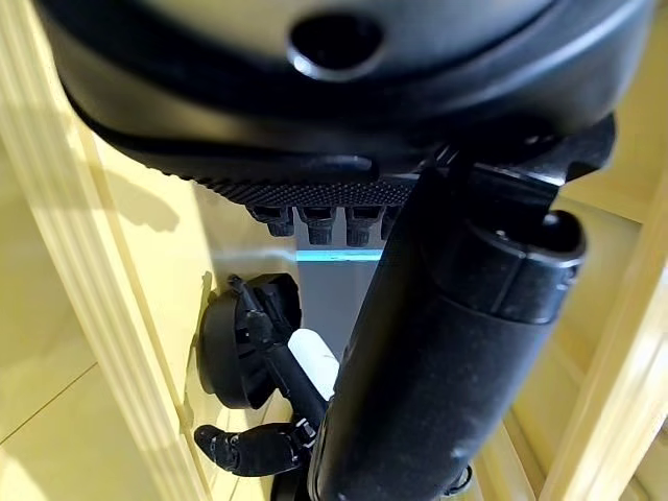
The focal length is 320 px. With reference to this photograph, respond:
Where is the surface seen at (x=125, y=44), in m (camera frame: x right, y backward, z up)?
(-0.032, -0.045, 0.031)

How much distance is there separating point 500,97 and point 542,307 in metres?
0.04

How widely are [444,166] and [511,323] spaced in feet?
0.11

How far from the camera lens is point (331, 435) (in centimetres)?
9.9

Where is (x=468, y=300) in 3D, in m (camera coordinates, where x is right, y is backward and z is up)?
(0.024, -0.064, -0.007)

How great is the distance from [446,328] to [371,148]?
0.04 m

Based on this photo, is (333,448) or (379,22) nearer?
(379,22)

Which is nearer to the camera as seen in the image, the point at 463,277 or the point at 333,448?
the point at 463,277

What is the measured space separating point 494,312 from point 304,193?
5.4 cm

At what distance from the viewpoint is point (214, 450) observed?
10.03 inches

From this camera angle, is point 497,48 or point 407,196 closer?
point 497,48

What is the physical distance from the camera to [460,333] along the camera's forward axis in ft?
0.22

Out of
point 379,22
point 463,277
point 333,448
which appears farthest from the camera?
point 333,448

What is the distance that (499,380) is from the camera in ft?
0.23

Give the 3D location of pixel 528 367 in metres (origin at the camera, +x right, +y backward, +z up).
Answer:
(0.040, -0.071, -0.023)

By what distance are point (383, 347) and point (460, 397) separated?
0.067 ft

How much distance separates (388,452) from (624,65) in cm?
9.3

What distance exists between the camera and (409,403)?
7.7 cm

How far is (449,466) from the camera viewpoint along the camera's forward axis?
83 millimetres

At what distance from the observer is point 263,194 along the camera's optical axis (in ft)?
0.28

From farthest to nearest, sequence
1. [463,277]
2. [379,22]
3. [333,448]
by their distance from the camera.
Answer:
[333,448], [463,277], [379,22]

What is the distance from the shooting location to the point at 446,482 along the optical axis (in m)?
0.09

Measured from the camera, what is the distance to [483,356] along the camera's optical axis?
68 millimetres
